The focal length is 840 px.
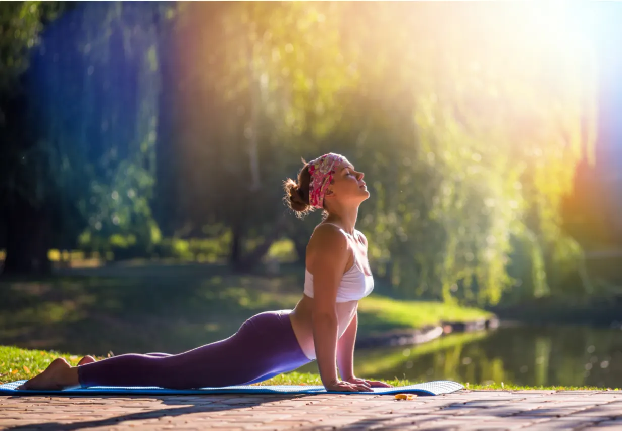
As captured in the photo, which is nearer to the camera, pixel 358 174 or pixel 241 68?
pixel 358 174

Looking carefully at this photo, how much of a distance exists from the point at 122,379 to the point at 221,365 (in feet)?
1.90

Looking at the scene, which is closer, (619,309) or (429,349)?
(429,349)

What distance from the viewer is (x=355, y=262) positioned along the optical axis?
14.8 ft

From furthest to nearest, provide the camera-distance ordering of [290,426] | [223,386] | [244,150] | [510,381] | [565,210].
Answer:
1. [565,210]
2. [244,150]
3. [510,381]
4. [223,386]
5. [290,426]

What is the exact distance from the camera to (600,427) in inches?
126

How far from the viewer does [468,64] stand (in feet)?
48.2

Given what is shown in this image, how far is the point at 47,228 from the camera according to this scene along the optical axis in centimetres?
1864

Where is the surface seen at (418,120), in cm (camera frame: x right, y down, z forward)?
(198, -175, 1558)

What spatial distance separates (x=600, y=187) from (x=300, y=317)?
30.6 m

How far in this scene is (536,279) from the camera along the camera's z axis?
67.7 feet

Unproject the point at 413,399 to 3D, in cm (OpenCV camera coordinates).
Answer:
(50, 90, 413)

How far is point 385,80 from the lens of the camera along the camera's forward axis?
1517 cm

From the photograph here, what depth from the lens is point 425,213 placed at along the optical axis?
53.7ft

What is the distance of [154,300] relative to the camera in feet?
62.8

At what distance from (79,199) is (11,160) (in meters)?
1.39

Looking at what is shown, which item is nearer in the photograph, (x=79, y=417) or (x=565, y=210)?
(x=79, y=417)

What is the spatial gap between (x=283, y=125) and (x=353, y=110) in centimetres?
369

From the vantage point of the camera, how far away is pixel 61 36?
14094 mm

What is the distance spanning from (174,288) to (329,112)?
6.16m

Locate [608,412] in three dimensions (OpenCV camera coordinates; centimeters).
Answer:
(125, 83, 355)

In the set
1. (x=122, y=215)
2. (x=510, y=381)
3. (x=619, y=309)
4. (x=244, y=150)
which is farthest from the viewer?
(x=619, y=309)

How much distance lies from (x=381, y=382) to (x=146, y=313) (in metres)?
14.2
